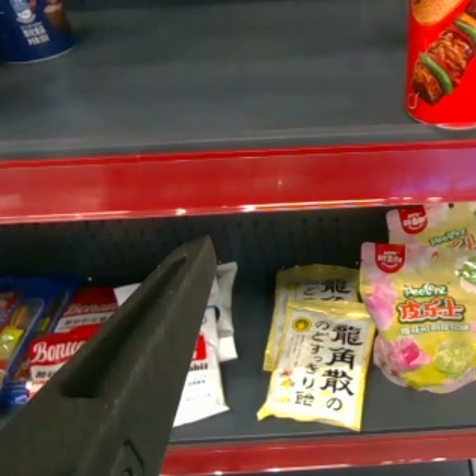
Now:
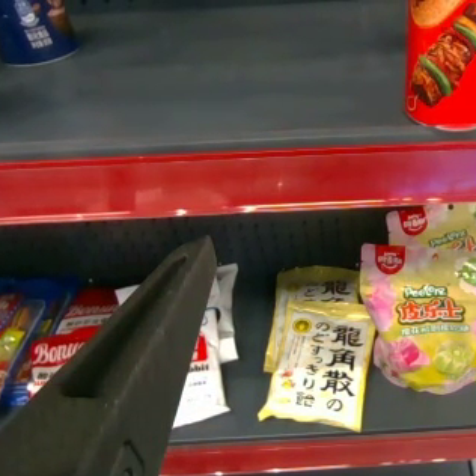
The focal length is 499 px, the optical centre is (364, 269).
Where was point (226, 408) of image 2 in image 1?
[225, 407]
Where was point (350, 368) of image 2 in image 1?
[349, 367]
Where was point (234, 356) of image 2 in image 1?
[233, 355]
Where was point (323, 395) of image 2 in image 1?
[322, 394]
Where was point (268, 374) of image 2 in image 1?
[268, 373]
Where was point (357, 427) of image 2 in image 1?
[357, 426]
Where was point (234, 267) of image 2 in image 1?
[233, 265]
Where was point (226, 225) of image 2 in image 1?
[226, 224]
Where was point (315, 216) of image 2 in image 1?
[315, 214]
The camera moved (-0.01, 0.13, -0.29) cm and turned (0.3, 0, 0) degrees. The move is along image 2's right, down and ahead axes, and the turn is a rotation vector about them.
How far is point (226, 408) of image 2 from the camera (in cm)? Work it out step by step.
Same point in image 1: (225, 407)
Lens distortion: small
Corrected for the turn = (225, 407) rotated by (-0.3, 0, 0) degrees = (225, 410)
Parallax in y = 410 - 408 = 2 px, too small to triangulate
Depth by eye ≈ 64.9 cm
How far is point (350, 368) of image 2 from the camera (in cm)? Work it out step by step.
Same point in image 1: (349, 367)
Lens distortion: small
Corrected for the turn = (349, 367) rotated by (-0.3, 0, 0) degrees = (349, 370)
Parallax in y = 370 - 368 = 2 px, too small to triangulate
Depth by eye ≈ 67.6 cm
